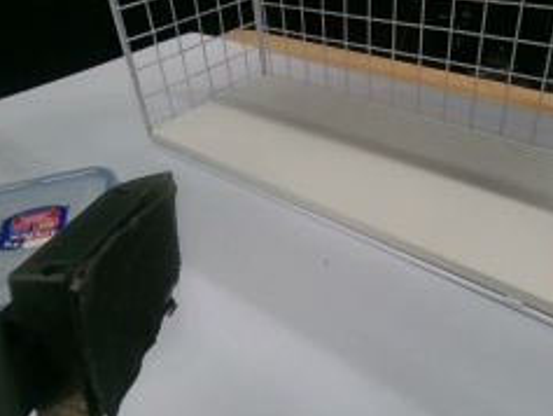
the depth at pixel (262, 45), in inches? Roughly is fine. Somewhere near 21 inches.
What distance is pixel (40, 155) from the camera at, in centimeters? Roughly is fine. Looks like 48 centimeters.
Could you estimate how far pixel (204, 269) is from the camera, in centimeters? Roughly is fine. Roughly 33 centimeters.
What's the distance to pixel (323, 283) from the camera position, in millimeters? Looks like 309 millimeters.
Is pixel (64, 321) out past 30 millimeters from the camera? Yes.
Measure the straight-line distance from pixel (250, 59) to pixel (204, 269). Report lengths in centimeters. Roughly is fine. Best guess: 35 centimeters.
